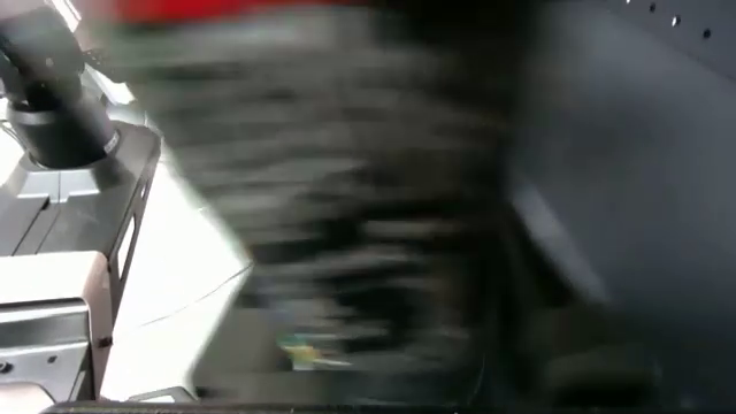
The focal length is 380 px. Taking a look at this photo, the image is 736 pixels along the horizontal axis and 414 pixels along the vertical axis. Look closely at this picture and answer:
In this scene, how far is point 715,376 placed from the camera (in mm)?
142

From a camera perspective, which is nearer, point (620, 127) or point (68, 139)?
point (620, 127)

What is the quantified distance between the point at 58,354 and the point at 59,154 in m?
0.200

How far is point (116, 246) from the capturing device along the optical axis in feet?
1.169

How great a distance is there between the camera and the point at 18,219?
1.185 ft

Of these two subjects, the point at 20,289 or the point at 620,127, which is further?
the point at 20,289

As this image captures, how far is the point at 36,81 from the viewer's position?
339 mm

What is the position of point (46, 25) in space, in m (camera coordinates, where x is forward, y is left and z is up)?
(0.331, 0.283, 0.160)

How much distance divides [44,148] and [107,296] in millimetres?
170

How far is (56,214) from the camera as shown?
36.9 cm

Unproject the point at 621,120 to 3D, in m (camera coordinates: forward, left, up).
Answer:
(0.223, -0.153, 0.052)

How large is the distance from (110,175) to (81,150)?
37 mm

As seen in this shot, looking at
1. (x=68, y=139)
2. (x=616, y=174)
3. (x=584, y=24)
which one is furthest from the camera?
(x=68, y=139)

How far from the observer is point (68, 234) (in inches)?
13.99

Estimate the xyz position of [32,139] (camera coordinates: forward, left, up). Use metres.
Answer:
(0.367, 0.328, 0.065)

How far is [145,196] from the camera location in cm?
41.3

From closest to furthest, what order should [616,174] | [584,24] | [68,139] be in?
1. [616,174]
2. [584,24]
3. [68,139]

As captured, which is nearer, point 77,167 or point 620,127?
point 620,127

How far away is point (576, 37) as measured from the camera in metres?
0.280

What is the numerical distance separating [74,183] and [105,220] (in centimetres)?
6.1

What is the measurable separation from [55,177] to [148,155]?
3.49 inches

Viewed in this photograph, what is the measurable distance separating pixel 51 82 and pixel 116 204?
0.125m

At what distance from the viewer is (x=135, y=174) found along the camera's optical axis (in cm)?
41.3
